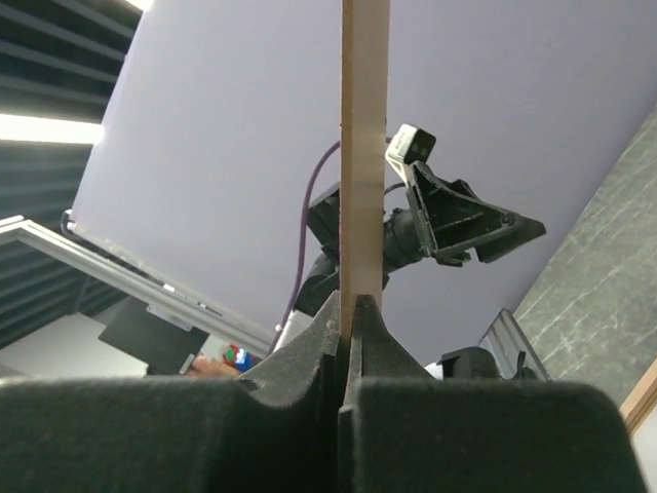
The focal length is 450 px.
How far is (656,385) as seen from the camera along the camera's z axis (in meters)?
0.42

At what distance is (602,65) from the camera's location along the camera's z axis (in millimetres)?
707

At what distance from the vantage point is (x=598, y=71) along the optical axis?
2.330 ft

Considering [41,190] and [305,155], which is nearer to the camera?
[305,155]

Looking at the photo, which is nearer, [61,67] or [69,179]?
[61,67]

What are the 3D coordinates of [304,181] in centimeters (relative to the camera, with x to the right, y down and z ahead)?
(-4.4, -12.5, 86.3)

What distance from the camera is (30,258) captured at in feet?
11.70

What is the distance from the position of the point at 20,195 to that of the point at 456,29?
351.7 centimetres

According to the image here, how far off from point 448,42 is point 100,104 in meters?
3.46

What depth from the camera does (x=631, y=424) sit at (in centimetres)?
42.7

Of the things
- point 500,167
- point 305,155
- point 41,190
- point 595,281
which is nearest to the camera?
point 595,281

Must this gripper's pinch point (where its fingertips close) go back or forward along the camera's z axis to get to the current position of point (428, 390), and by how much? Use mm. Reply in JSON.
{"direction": "back", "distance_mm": 116}

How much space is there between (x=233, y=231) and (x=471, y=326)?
0.52 meters

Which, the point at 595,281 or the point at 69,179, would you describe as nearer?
the point at 595,281

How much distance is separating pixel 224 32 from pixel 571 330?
2.514 ft

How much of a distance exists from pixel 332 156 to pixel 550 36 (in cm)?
42.8

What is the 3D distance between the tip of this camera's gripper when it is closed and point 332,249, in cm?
36.6

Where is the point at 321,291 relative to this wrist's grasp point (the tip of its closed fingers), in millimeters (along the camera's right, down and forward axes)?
(-15, 34, 375)

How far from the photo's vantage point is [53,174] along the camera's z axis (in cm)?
349.5

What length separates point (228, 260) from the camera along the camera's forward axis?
94.1 centimetres

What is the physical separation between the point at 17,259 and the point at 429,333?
11.738 ft

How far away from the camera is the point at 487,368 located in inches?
22.42

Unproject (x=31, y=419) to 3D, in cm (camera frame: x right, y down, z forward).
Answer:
(-2.2, 1.3, 3.4)

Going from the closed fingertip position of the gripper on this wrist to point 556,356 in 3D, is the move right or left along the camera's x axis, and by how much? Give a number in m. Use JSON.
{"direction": "right", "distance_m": 0.326}

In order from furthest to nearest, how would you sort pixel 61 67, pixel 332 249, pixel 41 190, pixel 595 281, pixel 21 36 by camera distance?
pixel 41 190 > pixel 61 67 > pixel 21 36 > pixel 595 281 > pixel 332 249

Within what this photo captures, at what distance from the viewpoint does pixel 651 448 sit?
40.6cm

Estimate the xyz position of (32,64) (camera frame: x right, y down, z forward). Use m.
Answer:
(-1.830, -1.133, 2.920)
